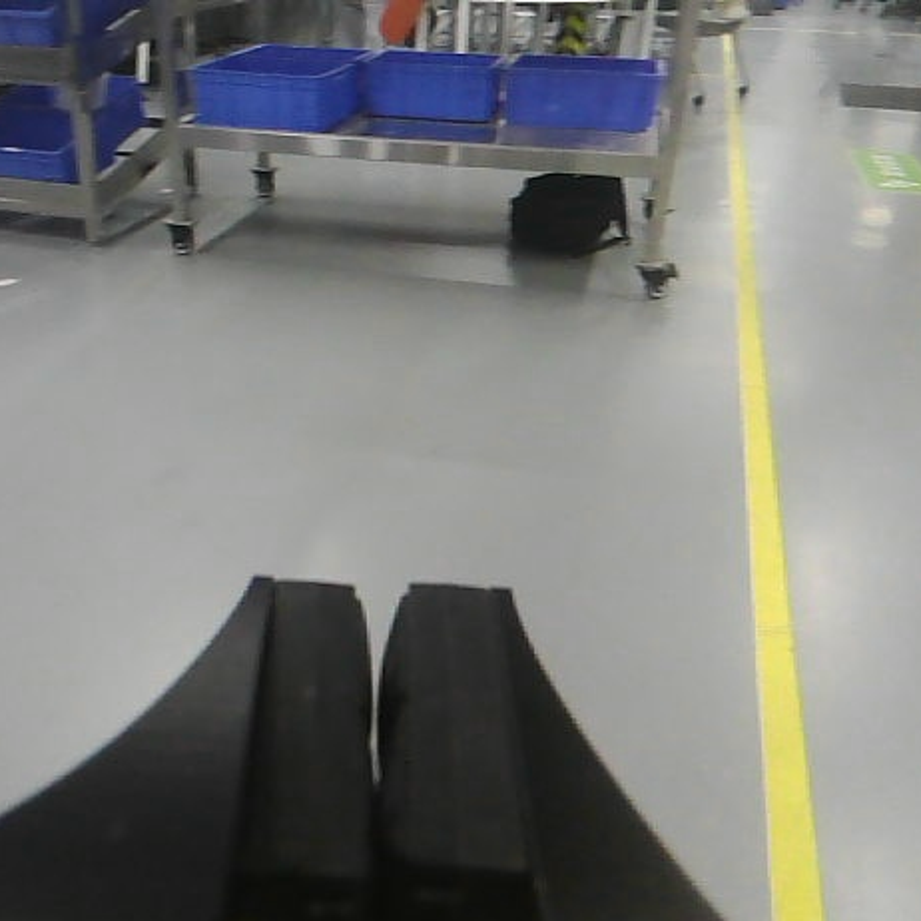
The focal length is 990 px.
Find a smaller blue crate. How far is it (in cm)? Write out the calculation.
Pixel: (260, 88)
Endpoints: (195, 82), (360, 92)
Size in pixels = sqrt((360 - 195)**2 + (92 - 82)**2) = 165 px
Real size ~ 50.1 cm
Depth = focal length * real size / size in pixels = 990 * 50.1 / 165 = 300.6 cm
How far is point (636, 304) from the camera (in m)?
2.65
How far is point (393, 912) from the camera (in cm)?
7.8
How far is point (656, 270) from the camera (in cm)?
261.3
